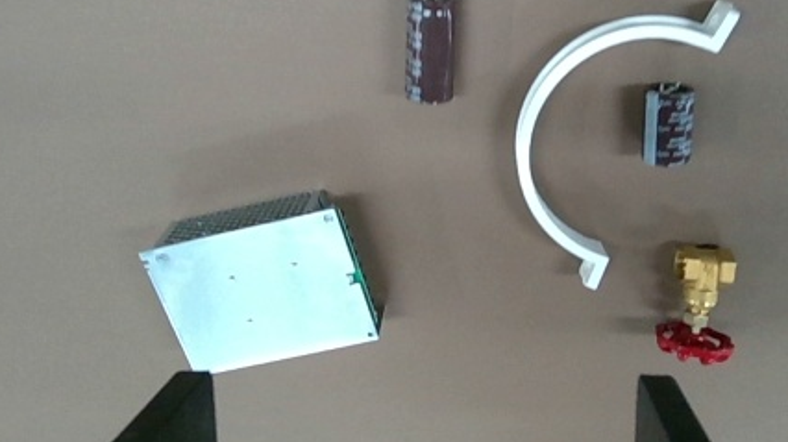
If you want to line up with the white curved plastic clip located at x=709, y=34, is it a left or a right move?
Right
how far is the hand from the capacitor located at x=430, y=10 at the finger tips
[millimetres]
About 283 millimetres
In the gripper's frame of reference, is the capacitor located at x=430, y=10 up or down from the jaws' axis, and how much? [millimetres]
Up: 116 millimetres
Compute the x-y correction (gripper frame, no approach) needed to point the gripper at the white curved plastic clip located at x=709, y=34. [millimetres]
Right: 150 millimetres and up: 103 millimetres
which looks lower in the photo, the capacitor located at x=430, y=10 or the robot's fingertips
The robot's fingertips
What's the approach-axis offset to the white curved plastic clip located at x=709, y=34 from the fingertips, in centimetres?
About 26.6 centimetres
